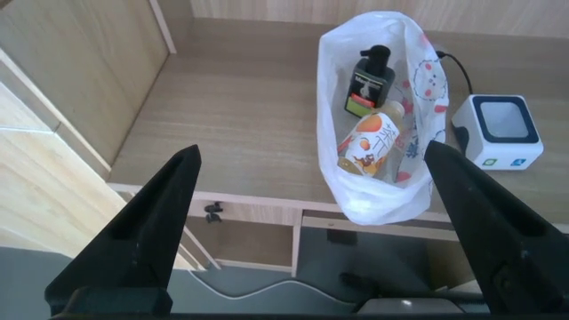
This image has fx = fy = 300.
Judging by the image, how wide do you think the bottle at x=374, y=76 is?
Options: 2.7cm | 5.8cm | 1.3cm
5.8cm
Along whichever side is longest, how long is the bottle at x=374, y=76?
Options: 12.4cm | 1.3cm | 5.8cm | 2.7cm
12.4cm
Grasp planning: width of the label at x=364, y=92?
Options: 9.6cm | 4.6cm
4.6cm
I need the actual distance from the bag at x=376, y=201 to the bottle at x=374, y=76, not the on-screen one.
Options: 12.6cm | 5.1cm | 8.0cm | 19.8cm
19.8cm
